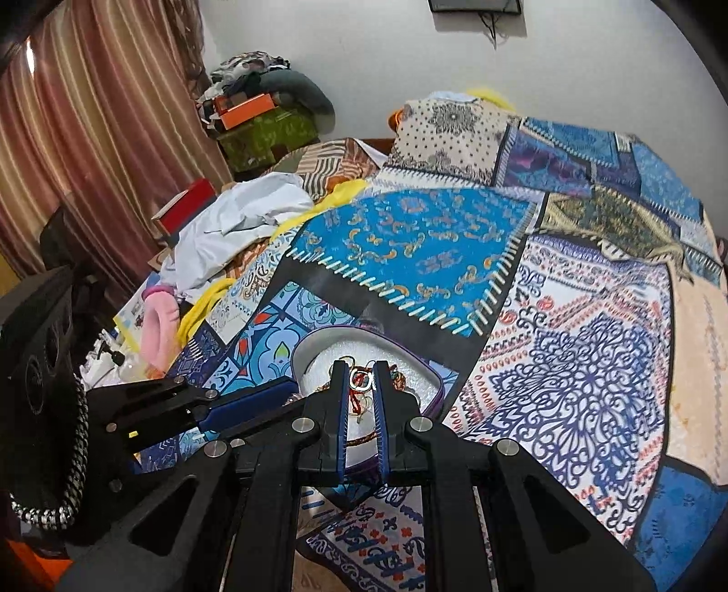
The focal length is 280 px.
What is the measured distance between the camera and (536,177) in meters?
0.42

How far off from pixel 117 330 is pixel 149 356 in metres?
0.30

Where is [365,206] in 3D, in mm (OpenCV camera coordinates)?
(13, -107, 307)

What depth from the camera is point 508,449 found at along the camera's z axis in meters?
0.06

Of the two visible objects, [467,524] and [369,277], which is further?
[369,277]

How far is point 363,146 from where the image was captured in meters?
0.87

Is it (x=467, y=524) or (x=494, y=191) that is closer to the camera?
(x=467, y=524)

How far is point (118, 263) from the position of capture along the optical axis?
116.0 cm

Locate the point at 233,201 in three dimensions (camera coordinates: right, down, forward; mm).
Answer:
(-362, -298, 754)

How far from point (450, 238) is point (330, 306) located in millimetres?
134

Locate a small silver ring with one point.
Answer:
(360, 380)

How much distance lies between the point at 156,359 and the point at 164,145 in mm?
1458

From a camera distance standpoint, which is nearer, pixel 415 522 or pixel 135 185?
pixel 415 522

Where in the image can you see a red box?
[187,211]

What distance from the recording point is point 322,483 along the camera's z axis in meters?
0.06

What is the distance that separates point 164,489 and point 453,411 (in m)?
0.17

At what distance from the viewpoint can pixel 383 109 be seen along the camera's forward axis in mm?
1282

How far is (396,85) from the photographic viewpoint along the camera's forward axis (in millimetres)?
1133

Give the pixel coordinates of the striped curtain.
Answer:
(91, 137)

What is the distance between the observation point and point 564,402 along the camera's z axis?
115 millimetres

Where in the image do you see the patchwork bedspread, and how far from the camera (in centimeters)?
(568, 364), 13.5 centimeters
